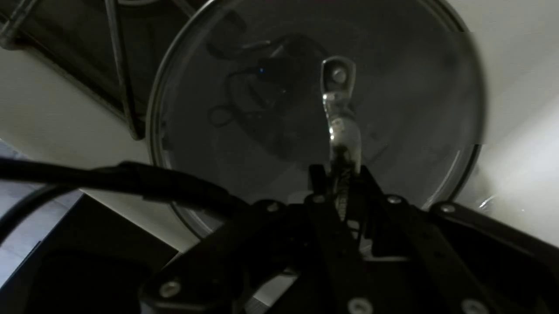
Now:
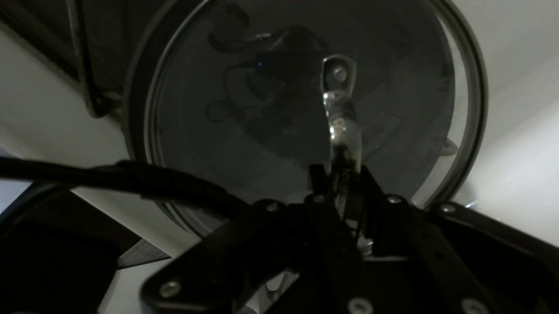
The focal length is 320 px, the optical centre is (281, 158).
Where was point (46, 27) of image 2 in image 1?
[90, 63]
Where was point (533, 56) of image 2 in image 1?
[532, 54]
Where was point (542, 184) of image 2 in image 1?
[556, 175]
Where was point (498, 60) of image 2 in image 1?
[500, 61]
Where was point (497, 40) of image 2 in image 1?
[497, 42]
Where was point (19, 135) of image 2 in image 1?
[68, 160]
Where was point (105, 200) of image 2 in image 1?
[143, 216]
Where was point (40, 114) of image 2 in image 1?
[86, 140]
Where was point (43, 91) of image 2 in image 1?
[88, 119]
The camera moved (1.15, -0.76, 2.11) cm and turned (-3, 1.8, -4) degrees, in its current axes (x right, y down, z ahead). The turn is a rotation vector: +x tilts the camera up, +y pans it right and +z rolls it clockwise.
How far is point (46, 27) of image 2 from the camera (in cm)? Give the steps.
Same point in image 1: (90, 63)
Lens distortion: small
Corrected for the turn = (90, 63) rotated by (3, -1.8, 4) degrees = (80, 28)
Shift in x = 80 - 46 = 34 px
Pixels from centre = 80 - 281 = -201 px
Depth = (focal length · move right - pixels from centre · move ahead) / shift = (320 · 1.15 - (-201) · 2.11) / 34 = (368 - (-424.11)) / 34 = 792.11 / 34 = 23.3 cm
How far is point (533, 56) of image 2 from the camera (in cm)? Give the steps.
Same point in image 1: (532, 54)
Lens distortion: small
Corrected for the turn = (532, 54) rotated by (3, -1.8, 4) degrees = (527, 55)
Shift in x = 527 - 533 = -6 px, too small to triangulate
Depth by eye ≈ 29.8 cm
